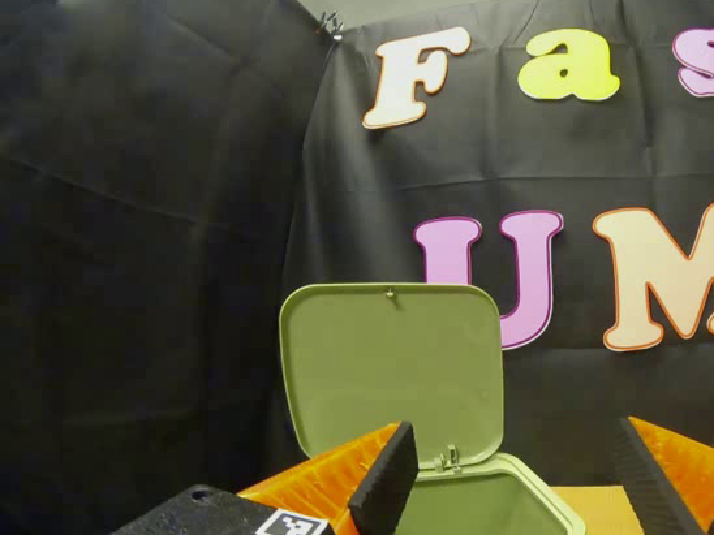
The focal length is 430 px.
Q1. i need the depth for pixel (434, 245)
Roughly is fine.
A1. Around 82 cm.

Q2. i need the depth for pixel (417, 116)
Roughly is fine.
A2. Around 89 cm.

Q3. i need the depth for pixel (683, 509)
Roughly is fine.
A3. Around 6 cm.

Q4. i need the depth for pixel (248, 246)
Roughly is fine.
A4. Around 88 cm.

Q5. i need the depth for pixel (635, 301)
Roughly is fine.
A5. Around 60 cm.

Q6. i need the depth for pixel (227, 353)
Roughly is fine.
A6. Around 81 cm.

